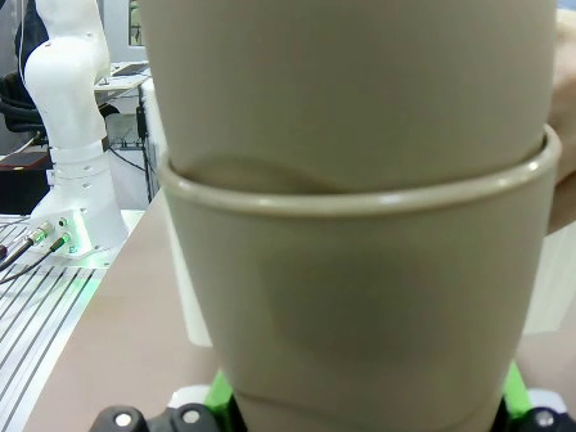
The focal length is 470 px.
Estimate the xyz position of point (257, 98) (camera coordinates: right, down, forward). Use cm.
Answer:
(-0.4, -1.6, 6.2)

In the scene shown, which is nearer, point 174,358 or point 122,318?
point 174,358

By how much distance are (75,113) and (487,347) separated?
77.6 cm

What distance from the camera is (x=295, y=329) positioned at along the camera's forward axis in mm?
75

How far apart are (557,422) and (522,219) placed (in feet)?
0.176

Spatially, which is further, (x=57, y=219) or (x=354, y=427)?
(x=57, y=219)

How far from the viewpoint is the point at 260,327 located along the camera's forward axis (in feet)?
0.257

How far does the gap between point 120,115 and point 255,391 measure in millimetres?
2706

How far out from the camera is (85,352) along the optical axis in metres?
0.403

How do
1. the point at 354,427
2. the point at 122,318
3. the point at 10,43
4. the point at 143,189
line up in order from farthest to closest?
the point at 10,43 > the point at 143,189 > the point at 122,318 > the point at 354,427

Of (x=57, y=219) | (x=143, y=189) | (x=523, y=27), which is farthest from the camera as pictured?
(x=143, y=189)

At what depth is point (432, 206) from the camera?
6.2cm

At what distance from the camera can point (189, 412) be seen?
10.2 cm

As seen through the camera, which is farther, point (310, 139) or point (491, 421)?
point (491, 421)

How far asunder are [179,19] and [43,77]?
701mm

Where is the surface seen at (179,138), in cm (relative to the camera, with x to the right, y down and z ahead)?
(-1.8, -1.2, 7.3)

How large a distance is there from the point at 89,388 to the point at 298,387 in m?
0.351

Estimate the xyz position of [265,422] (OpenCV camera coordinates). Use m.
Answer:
(-0.006, 0.045, 0.094)

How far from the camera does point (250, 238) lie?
0.069 m

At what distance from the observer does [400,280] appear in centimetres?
6.7

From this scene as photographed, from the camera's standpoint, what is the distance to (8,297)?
0.702m

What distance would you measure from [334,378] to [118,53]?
415.5cm

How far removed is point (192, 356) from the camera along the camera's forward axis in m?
0.406
